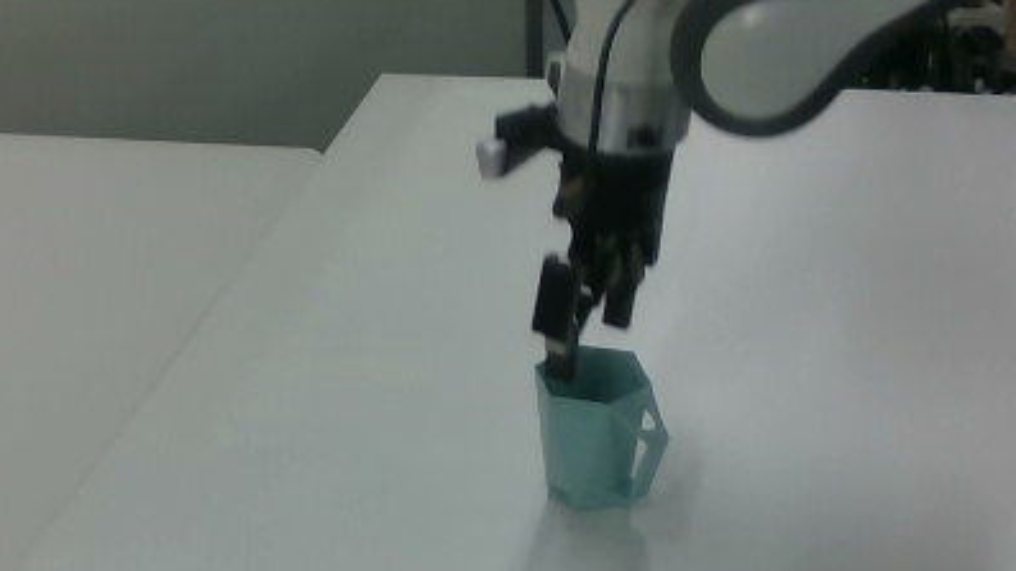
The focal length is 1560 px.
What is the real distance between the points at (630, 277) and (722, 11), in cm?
30.6
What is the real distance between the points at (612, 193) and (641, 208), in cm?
2.4
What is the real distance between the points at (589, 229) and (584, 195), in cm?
2.4
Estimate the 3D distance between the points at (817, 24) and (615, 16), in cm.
15.1
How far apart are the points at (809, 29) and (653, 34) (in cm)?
13.5
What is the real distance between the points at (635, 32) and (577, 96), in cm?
6.0
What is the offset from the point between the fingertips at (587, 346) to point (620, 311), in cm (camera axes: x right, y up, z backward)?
2.9, 2.9, -2.0
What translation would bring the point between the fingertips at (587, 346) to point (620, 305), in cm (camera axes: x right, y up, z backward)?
2.8, 3.3, -1.8
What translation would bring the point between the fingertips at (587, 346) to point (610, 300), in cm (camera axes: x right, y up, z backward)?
2.1, 3.7, -2.1
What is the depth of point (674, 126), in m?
1.023
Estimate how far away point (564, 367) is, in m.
1.117
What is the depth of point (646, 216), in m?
1.064
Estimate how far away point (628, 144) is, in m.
1.021
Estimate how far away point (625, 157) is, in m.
1.041
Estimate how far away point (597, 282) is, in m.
1.090
